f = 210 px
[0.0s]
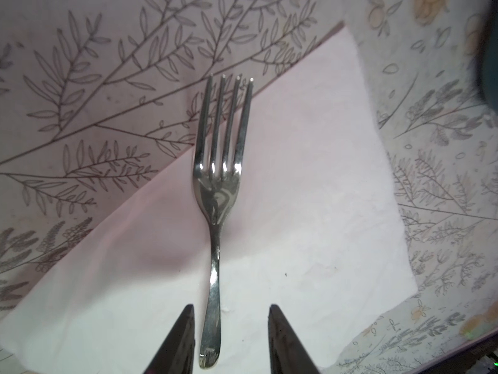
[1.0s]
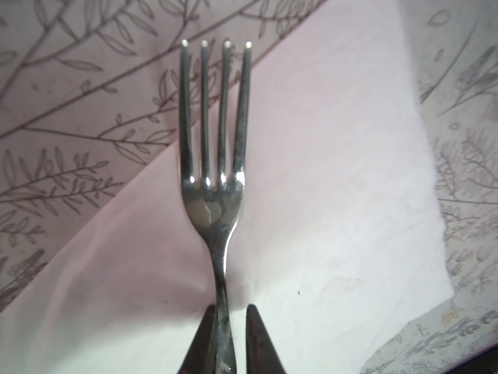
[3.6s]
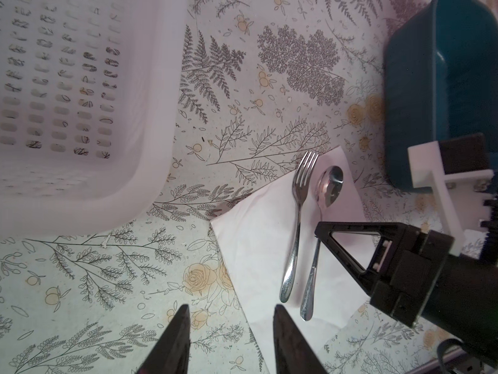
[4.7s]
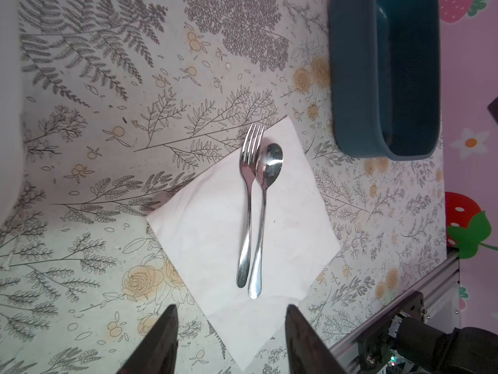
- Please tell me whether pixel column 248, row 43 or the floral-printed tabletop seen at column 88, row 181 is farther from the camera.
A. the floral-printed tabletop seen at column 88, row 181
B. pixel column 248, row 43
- B
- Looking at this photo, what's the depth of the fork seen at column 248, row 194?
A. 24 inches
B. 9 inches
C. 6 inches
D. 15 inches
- B
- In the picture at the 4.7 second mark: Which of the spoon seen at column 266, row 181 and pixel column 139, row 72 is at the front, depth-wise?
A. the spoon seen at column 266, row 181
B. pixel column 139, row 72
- B
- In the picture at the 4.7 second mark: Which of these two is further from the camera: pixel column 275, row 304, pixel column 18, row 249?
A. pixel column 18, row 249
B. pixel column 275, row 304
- B
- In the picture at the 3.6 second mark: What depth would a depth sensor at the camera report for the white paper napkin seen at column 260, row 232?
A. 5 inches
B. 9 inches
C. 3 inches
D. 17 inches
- B
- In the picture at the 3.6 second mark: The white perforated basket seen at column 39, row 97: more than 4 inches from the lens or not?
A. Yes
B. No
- A
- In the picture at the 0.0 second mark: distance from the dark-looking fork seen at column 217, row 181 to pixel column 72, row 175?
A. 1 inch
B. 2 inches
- B
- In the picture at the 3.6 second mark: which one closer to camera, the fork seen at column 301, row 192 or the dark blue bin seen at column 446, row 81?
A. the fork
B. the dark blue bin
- A
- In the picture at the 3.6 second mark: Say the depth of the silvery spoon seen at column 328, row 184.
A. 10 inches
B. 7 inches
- A
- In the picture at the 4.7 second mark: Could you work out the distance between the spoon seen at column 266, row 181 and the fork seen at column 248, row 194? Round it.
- 1 inch
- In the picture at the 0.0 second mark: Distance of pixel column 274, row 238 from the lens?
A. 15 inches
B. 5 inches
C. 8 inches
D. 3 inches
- B
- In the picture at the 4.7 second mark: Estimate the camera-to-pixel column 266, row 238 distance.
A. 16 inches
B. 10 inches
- B
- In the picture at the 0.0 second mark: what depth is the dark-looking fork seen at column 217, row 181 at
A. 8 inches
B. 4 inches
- B
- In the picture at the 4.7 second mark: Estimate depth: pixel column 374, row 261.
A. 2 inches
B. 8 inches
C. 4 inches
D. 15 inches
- D
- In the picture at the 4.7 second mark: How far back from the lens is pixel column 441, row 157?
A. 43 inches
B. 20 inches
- B
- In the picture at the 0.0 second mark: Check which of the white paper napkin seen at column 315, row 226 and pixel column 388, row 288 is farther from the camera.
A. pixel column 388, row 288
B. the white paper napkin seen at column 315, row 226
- A
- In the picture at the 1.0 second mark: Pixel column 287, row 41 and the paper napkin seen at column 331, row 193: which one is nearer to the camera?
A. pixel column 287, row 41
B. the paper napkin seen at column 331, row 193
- A
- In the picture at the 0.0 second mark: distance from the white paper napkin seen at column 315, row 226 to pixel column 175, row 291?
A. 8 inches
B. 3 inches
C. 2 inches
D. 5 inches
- B
